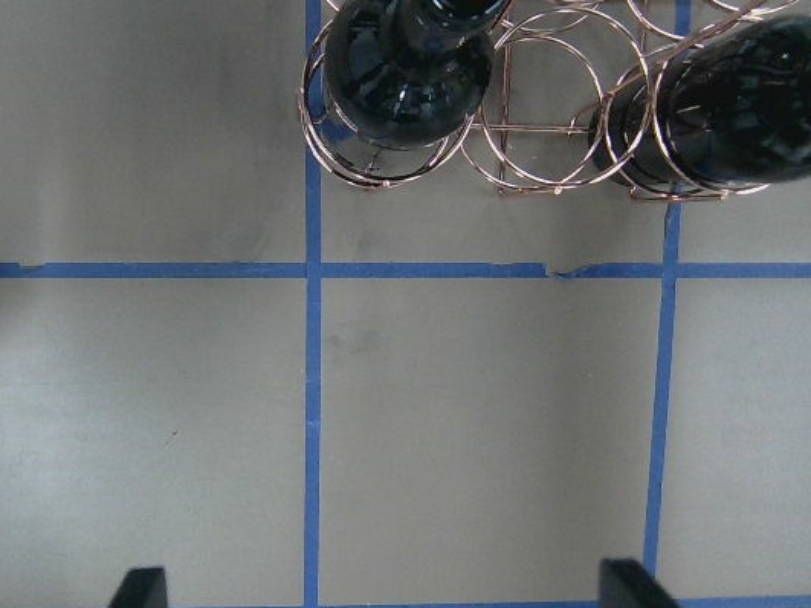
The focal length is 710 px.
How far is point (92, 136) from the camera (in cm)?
44.8
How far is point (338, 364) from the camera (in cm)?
47.2
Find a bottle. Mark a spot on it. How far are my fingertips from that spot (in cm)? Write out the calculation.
Where the fingertips would meet: pixel (379, 578), depth ≈ 16.0 cm
Bottle: pixel (408, 46), depth ≈ 25.2 cm
Ahead = object depth − fingertip depth = 25.2 − 16.0 = 9.2 cm
Right of the fingertips ≈ 1.7 cm
Down from the fingertips ≈ -15.5 cm
Total distance = √(ahead² + right² + down²) = √(9.2² + 1.7² + (-15.5)²) = 18.1 cm
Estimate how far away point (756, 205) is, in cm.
46.8
